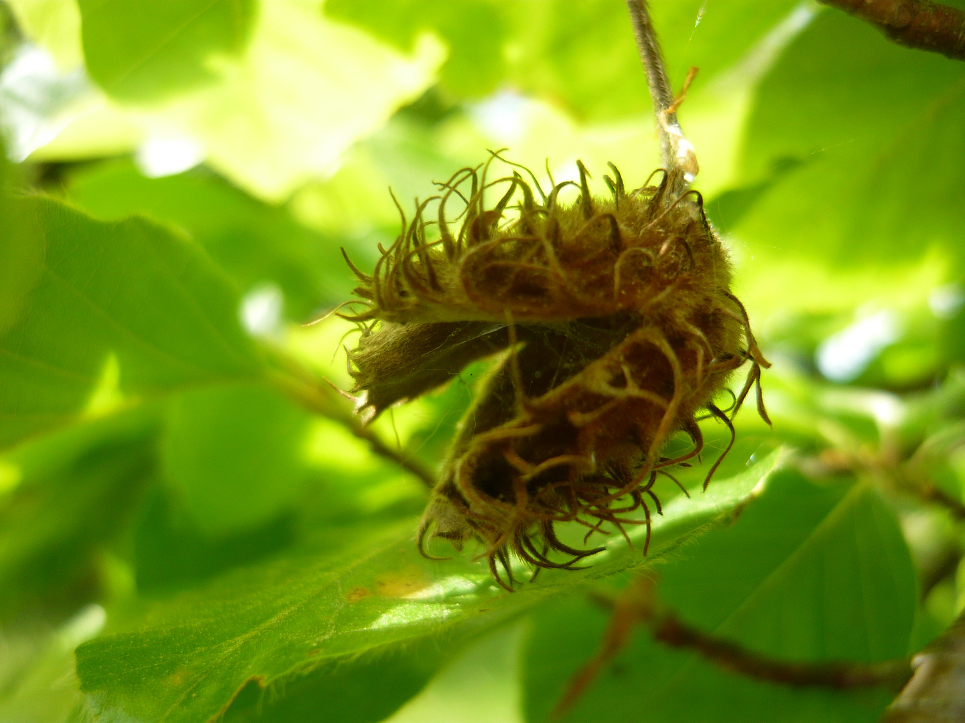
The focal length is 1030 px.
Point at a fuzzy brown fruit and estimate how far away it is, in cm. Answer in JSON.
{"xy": [563, 346], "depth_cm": 5.9}
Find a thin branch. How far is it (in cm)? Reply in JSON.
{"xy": [775, 666], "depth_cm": 8.0}
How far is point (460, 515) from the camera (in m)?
0.058
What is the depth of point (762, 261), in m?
0.090
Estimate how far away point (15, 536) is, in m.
0.111
